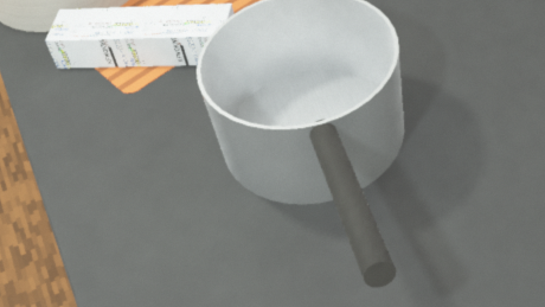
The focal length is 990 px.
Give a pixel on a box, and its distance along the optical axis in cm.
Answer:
[134,34], 96.9 cm

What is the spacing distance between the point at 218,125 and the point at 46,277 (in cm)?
118.9

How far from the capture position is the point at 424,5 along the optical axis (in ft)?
3.23

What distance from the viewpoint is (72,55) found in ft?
3.27

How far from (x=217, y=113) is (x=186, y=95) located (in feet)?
0.53

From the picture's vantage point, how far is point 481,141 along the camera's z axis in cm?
85.1

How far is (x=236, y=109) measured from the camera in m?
0.92

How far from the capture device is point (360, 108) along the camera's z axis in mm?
773

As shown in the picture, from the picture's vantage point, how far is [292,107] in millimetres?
914

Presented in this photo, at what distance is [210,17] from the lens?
3.175ft

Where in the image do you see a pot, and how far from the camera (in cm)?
(305, 83), 93.3 cm

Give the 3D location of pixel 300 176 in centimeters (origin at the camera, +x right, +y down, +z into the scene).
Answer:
(2.3, 1.8, 81.0)

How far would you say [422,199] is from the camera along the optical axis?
32.28 inches

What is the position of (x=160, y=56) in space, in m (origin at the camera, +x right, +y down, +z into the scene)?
(-0.111, -0.096, 0.980)
